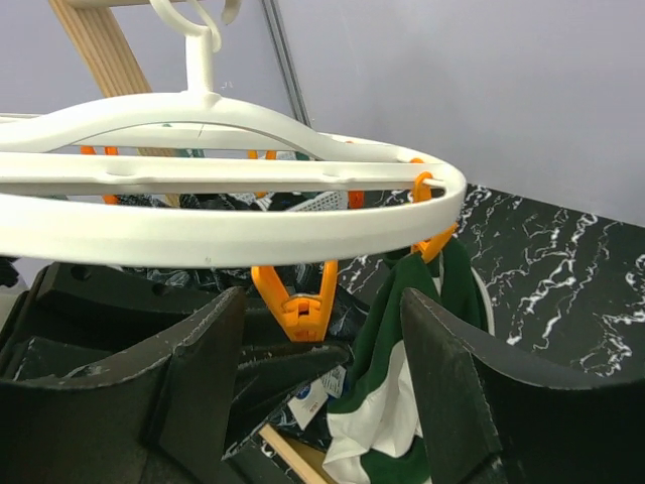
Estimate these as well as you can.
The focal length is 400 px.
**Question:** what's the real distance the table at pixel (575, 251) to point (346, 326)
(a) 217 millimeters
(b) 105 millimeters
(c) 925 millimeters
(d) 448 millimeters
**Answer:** (d) 448 millimeters

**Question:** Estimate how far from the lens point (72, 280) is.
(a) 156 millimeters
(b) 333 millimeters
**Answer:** (a) 156 millimeters

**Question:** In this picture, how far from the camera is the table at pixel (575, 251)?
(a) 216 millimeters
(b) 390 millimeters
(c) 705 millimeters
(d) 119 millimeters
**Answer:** (c) 705 millimeters

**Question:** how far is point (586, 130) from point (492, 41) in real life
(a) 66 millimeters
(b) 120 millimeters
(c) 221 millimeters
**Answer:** (c) 221 millimeters

